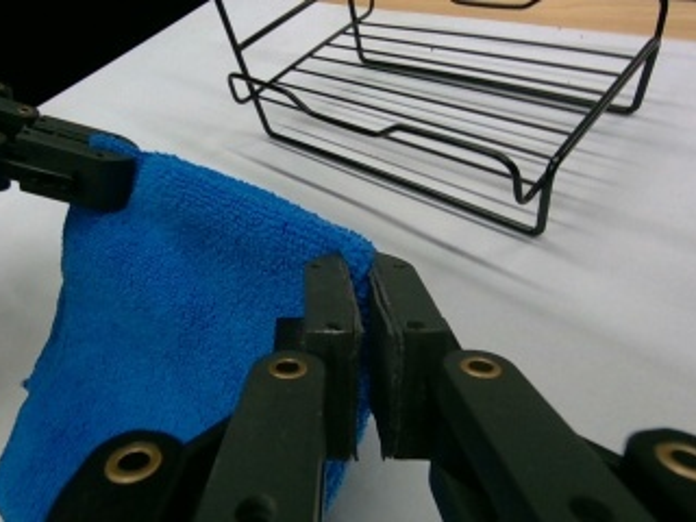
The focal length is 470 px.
Depth estimate for the spot at pixel (690, 27), please. Measure in centimetres. Tell me briefly.
=> Roughly 34.8cm from the viewpoint.
Along the viewing direction, how far away is the spot at pixel (494, 146) in centimetres? Tell me briefly.
=> Roughly 27.9cm from the viewpoint.
Looking at this photo, is the spot at pixel (370, 205) or the spot at pixel (175, 253) farther from where the picture was taken? Tell me briefly.
=> Probably the spot at pixel (370, 205).
In this picture, how far from the camera is the spot at pixel (109, 331) in centimetres? Tell me briefly.
=> About 17.3cm from the camera.
I wonder if the spot at pixel (362, 57) is further away from the camera than the spot at pixel (342, 492). Write 1 for yes and 0 for no.
=> 1
